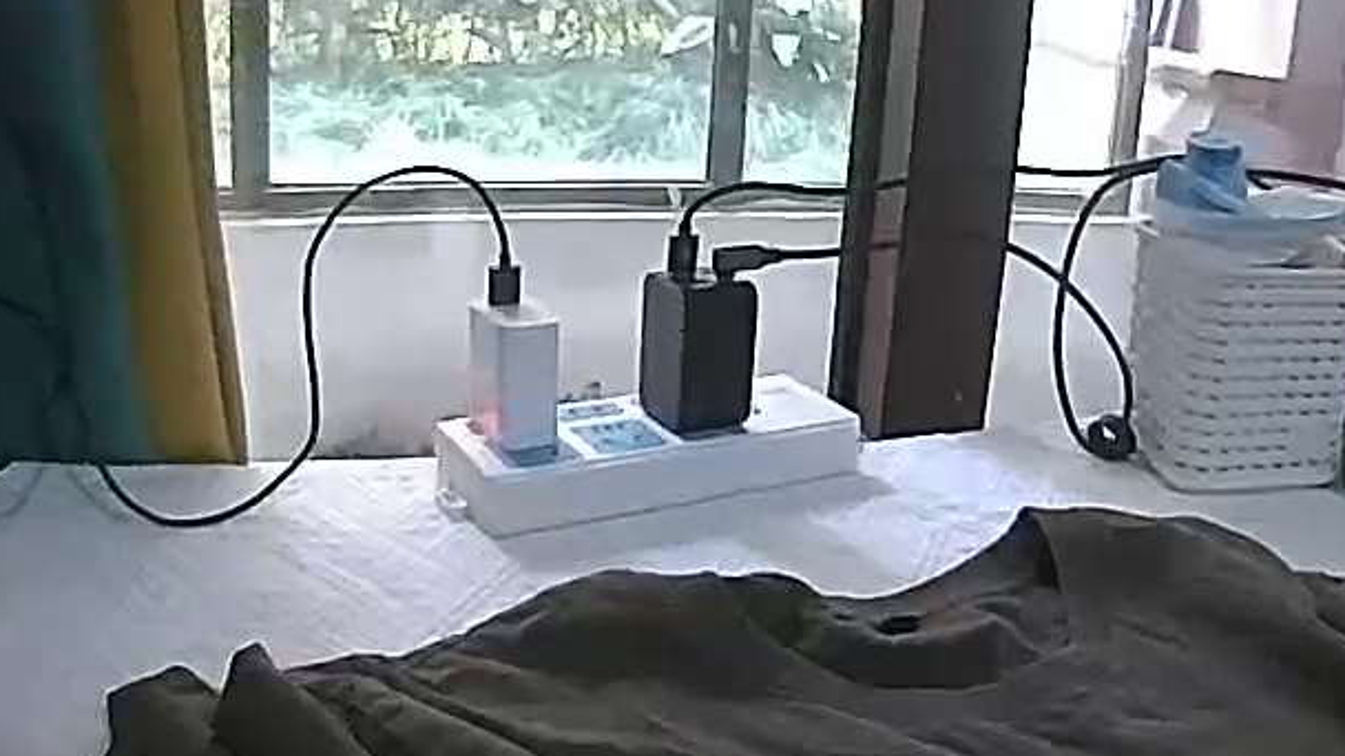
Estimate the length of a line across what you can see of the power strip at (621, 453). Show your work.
Real size ≈ 19.6 cm
Opposite edges: (442, 484), (852, 415)
Size in the image = √((852 - 442)² + (484 - 415)²) = 416 px
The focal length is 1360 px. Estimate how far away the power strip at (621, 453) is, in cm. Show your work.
Depth = focal length · real size / size in the image = 1360 · 19.6 / 416 = 64.1 cm
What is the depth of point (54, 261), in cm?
54.1
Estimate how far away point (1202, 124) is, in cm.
230.2
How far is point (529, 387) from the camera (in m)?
0.58
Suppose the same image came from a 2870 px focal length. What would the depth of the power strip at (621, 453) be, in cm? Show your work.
Depth = focal length · real size / size in the image = 2870 · 19.6 / 416 = 135.2 cm
